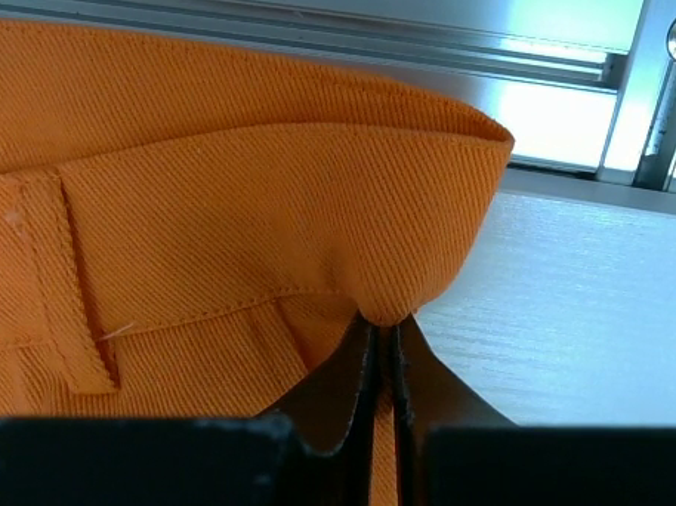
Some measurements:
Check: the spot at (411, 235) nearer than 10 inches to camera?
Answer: yes
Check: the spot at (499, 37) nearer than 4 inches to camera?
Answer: no
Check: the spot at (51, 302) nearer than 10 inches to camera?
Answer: yes
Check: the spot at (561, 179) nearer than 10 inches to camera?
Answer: yes
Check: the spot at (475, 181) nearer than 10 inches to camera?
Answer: yes
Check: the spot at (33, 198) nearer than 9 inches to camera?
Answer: yes
